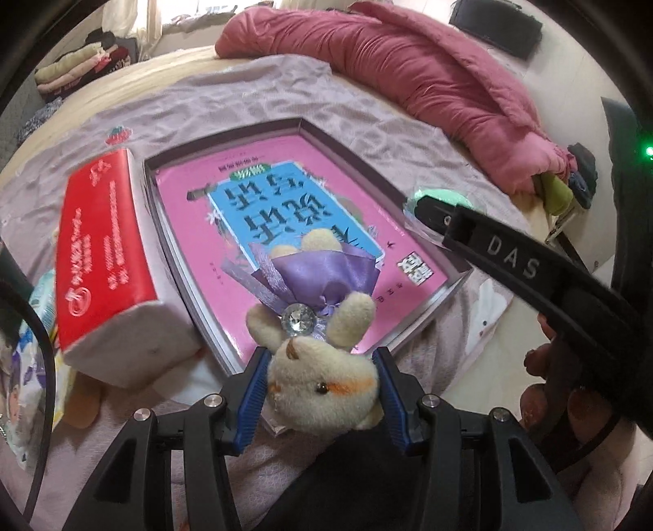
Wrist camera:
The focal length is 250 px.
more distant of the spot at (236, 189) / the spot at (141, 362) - the spot at (236, 189)
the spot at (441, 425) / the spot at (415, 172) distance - 34.7 centimetres
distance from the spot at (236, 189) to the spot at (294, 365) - 21.2 centimetres
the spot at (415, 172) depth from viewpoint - 32.2 centimetres
